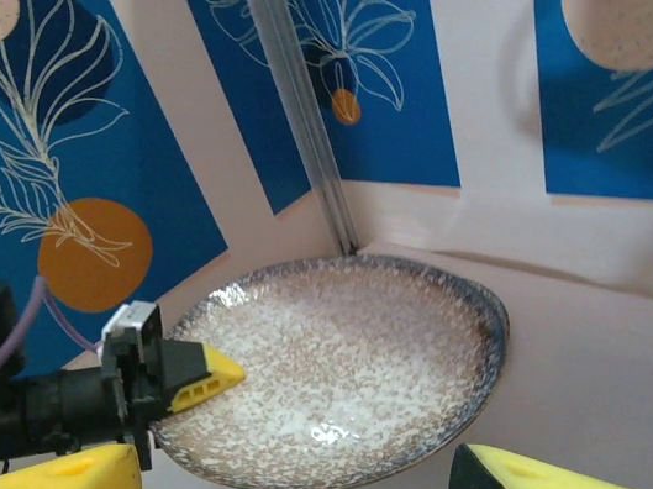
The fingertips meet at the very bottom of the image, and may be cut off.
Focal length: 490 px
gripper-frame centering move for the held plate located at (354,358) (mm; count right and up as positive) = (+46, -137)
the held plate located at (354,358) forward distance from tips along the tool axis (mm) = 241
